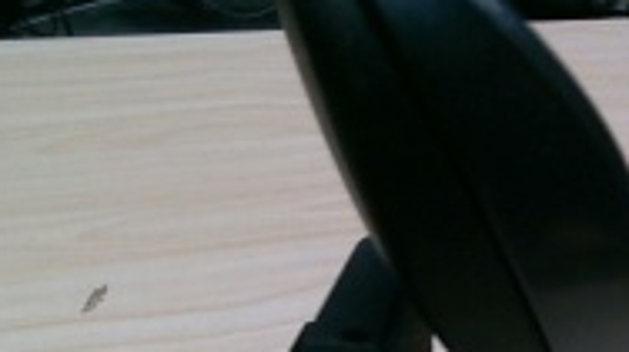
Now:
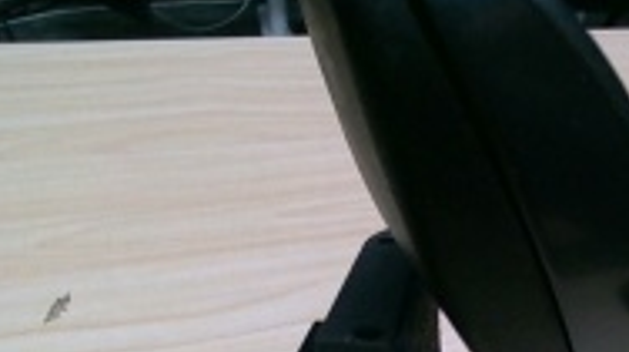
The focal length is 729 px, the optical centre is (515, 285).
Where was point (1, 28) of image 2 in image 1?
[58, 17]
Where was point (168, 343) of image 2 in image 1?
[198, 334]
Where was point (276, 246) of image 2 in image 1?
[304, 239]
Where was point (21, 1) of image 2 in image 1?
out of view
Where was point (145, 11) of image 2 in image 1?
out of view
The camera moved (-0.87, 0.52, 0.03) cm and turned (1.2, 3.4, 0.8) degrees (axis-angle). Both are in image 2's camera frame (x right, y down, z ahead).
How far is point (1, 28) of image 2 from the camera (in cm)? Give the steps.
Match in image 1: (58, 17)
Lens distortion: too large to triangulate
Depth by eye ≈ 152.0 cm
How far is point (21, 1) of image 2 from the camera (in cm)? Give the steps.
Match in image 1: out of view, so can't triangulate
Depth by eye ≈ 158.7 cm
